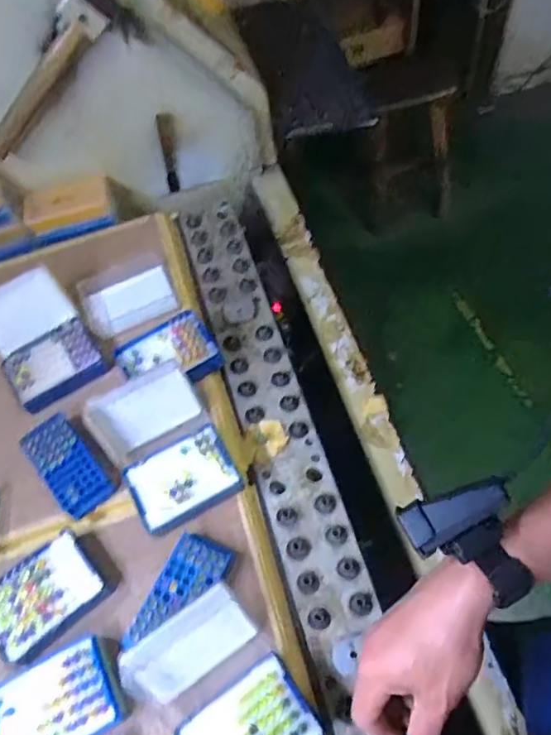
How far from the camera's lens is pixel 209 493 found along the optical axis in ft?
1.826

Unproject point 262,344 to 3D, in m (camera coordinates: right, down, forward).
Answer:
(-0.015, -0.026, 0.679)

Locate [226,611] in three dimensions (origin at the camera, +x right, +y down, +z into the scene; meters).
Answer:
(-0.042, 0.208, 0.462)

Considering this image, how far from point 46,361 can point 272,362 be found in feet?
0.872

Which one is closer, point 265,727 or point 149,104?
point 265,727

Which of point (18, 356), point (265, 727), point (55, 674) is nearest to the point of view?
point (265, 727)

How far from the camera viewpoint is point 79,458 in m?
0.595

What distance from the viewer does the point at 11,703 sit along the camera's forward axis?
1.566 feet

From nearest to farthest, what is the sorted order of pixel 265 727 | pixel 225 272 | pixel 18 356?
pixel 265 727 → pixel 18 356 → pixel 225 272

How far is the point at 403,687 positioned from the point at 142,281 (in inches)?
21.78

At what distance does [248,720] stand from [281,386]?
34.5cm

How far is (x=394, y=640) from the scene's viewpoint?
0.386 m

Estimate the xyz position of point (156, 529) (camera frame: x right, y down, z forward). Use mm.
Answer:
(-116, 159, 539)

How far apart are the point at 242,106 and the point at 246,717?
31.04 inches

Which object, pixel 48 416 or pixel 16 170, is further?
pixel 16 170

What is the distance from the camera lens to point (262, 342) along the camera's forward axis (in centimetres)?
68.8

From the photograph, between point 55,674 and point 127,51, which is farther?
point 127,51

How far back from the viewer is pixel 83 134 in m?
0.833

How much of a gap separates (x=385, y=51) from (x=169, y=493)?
7.606 feet

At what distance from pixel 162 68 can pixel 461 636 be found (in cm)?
75.7

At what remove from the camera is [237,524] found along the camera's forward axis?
1.844 ft

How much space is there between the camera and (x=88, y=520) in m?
0.587

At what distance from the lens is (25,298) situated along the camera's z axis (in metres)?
0.693
